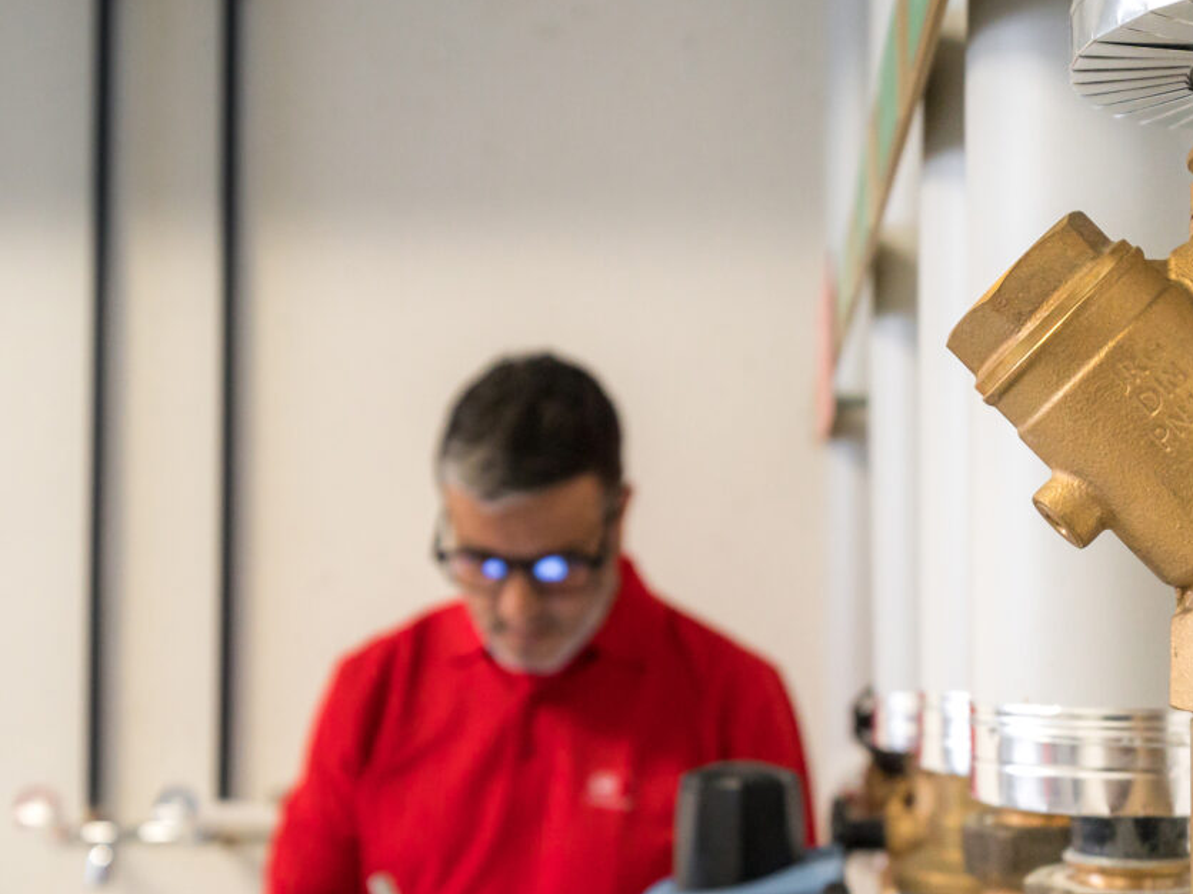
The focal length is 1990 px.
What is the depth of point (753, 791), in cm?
113.6
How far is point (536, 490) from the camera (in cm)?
158.0
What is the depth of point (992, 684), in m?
0.678
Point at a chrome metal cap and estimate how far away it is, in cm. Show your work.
Pixel: (1082, 760)
Edge pixels: (976, 756), (1186, 766)
Size in the image = sqrt((1186 - 976)^2 + (766 - 756)^2) = 210 px
Physical size ≈ 6.9 cm
Depth = focal length * physical size / size in the image = 1990 * 6.9 / 210 = 65.4 cm
